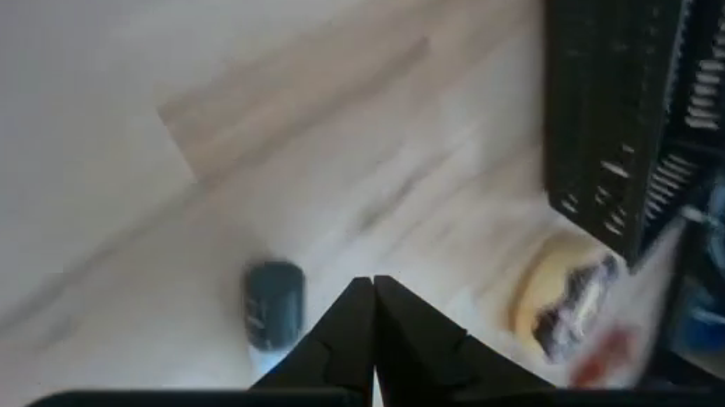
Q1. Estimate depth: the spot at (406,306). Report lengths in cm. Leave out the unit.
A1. 8.6

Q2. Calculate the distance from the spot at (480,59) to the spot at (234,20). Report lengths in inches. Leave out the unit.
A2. 4.1

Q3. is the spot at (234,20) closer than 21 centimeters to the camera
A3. yes

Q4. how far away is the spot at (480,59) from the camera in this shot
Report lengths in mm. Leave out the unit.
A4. 179

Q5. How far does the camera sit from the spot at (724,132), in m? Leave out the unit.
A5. 0.264

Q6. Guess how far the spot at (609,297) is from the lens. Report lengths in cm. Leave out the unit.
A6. 42.8

